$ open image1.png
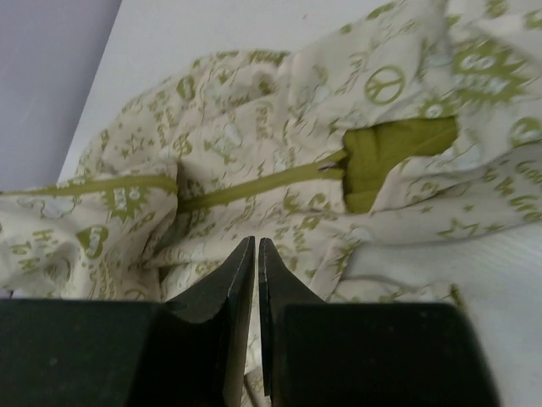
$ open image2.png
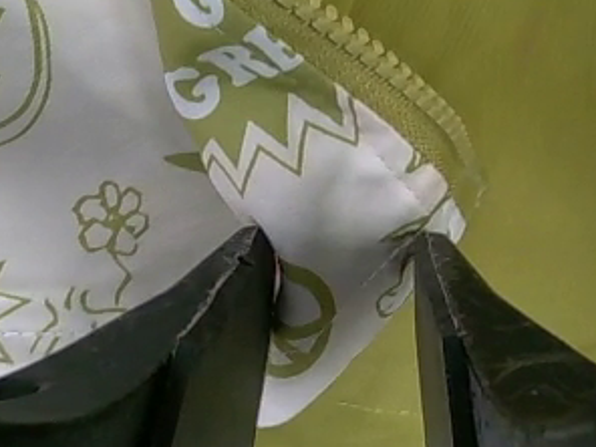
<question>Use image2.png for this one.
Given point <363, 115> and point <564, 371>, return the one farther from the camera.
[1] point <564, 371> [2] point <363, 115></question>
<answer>[2]</answer>
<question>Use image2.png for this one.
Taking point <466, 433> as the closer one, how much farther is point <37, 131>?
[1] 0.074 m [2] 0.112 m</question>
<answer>[1]</answer>
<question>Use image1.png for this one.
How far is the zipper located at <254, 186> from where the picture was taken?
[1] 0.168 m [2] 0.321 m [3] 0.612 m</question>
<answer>[2]</answer>
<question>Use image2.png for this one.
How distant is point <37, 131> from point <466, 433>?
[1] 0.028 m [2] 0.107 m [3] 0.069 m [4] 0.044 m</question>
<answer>[2]</answer>
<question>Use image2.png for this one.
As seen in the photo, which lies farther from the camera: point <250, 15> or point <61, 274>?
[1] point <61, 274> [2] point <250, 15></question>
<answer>[1]</answer>
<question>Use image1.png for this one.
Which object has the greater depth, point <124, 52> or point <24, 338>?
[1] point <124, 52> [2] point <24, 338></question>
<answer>[1]</answer>
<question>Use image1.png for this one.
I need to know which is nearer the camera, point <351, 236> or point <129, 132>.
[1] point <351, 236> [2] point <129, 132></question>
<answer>[1]</answer>
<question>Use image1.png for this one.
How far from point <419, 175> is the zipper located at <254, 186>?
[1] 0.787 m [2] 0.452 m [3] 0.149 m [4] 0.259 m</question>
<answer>[3]</answer>
